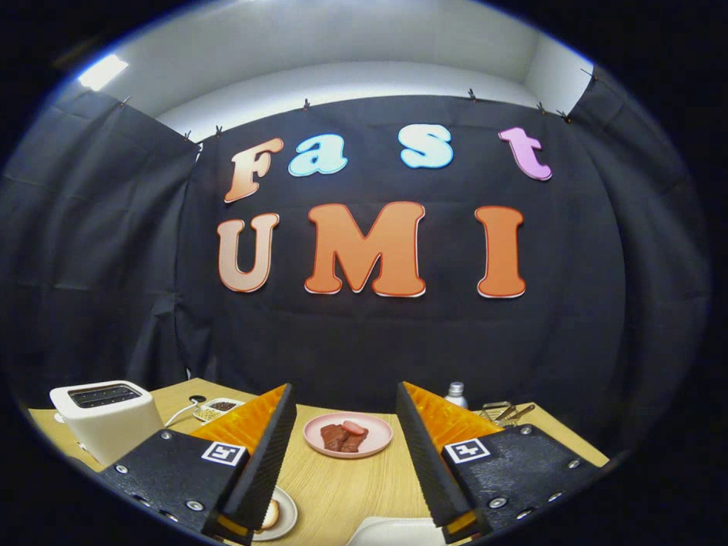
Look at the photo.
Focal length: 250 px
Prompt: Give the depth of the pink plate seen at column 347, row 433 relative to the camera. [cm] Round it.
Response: 44 cm

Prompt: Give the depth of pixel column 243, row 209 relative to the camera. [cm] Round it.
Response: 94 cm

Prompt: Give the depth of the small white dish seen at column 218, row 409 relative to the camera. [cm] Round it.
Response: 48 cm

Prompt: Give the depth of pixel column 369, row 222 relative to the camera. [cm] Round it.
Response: 79 cm

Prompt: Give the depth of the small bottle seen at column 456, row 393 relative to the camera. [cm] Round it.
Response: 39 cm

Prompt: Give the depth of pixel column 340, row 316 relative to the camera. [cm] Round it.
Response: 77 cm

